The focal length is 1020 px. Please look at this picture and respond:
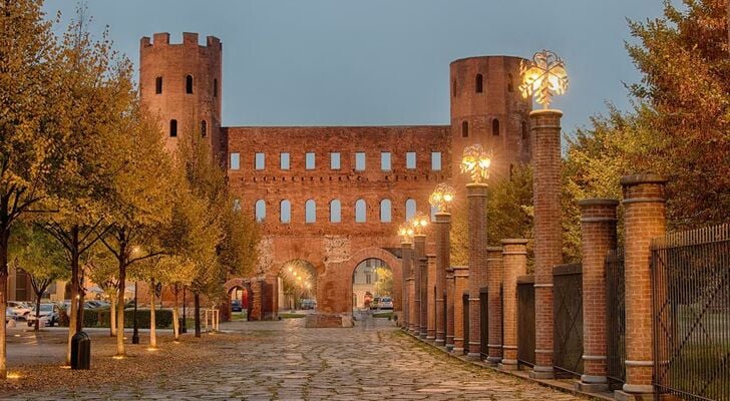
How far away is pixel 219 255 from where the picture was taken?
1560 inches

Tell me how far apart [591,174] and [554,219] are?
10641 millimetres

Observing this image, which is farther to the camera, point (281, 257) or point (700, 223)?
point (281, 257)

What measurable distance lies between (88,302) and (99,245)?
151ft

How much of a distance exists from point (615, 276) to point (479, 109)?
157ft

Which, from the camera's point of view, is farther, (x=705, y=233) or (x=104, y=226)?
(x=104, y=226)

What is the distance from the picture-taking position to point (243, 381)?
17.7 m

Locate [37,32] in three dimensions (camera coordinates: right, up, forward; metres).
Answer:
(-5.54, 2.84, 17.20)

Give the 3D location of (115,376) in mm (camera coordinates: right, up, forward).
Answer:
(-4636, -3274, 18906)

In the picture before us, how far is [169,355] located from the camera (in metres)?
26.0

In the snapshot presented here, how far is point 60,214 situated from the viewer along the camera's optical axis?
56.6 ft

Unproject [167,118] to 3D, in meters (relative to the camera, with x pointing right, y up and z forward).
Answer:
(-12.13, 5.03, 62.56)

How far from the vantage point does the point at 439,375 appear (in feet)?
62.7

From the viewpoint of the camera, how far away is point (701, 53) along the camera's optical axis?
1978 centimetres

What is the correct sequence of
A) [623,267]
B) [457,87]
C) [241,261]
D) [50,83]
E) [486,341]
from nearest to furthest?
[623,267] < [50,83] < [486,341] < [241,261] < [457,87]

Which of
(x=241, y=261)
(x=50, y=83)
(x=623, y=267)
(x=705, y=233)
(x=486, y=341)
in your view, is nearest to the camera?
(x=705, y=233)

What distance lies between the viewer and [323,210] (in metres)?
66.4

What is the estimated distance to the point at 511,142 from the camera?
61.2m

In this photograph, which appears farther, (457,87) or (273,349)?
(457,87)

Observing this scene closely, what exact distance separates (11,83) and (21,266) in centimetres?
2391

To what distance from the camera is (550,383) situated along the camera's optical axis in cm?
1638

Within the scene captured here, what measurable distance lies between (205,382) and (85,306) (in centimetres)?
5001

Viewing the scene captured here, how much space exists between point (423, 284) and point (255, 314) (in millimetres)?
25006
